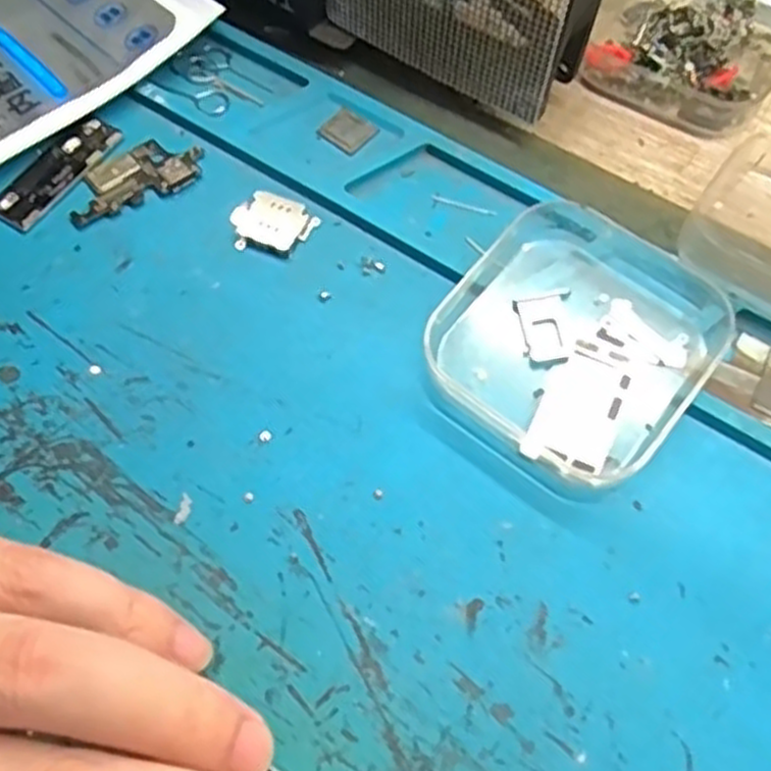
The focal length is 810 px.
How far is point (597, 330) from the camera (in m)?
0.201
